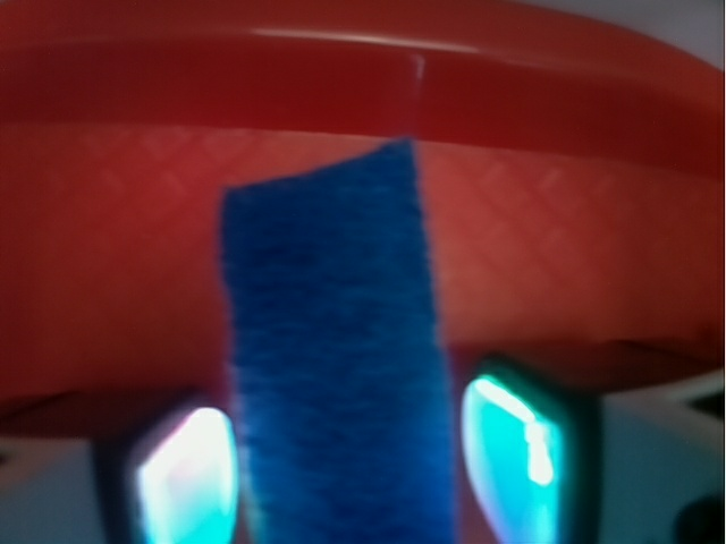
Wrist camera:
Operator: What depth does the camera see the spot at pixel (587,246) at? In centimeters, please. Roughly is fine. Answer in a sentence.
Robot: Measured from the camera, the spot at pixel (587,246) is 7 centimeters away.
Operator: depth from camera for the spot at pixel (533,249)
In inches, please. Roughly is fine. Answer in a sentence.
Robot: The spot at pixel (533,249) has a depth from the camera of 3 inches.
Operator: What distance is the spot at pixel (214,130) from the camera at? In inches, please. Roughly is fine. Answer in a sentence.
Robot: In this image, the depth of the spot at pixel (214,130) is roughly 3 inches.
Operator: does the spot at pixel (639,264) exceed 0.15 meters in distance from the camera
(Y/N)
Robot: N
